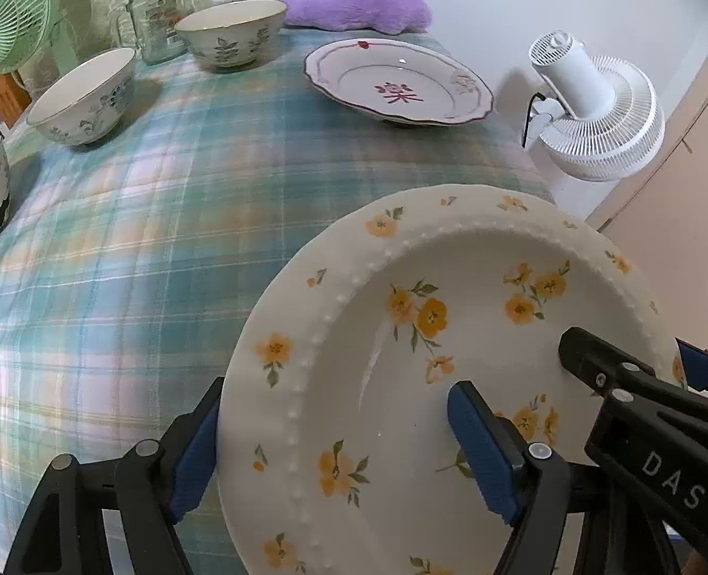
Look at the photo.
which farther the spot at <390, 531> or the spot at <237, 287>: the spot at <237, 287>
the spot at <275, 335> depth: 102 mm
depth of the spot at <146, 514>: 45 mm
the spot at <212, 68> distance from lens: 298 mm
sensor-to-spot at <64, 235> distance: 183 mm
